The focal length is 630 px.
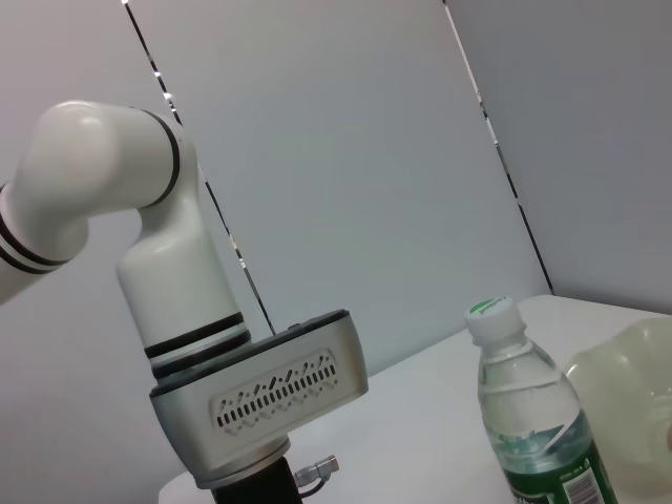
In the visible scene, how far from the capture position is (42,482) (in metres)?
0.818

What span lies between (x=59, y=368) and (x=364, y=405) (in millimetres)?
391

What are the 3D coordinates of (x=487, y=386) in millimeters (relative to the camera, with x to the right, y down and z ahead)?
(88, 81, 390)

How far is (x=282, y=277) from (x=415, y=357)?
0.716 ft

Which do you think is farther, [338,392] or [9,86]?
[9,86]

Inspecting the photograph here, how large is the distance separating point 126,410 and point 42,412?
101 mm

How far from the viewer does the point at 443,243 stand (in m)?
0.925

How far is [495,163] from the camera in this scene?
3.058 feet

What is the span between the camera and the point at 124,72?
0.819 meters

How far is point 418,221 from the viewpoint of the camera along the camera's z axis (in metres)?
0.915

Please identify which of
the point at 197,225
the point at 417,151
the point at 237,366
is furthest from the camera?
the point at 417,151

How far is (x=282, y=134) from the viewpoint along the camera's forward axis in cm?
86.7

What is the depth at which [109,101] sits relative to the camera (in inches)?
32.30

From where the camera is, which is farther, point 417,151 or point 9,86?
point 417,151

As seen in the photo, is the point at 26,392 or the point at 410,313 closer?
the point at 26,392

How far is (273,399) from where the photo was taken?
14.77 inches

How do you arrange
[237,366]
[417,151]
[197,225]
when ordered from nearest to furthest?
[237,366] < [197,225] < [417,151]

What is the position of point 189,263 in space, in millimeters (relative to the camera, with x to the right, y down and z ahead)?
(-96, 6, 397)

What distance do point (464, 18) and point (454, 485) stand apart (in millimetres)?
614

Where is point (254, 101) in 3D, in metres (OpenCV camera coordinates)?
(-0.119, -0.205, 0.856)

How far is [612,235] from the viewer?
0.767 metres

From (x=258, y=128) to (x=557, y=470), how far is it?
24.29 inches
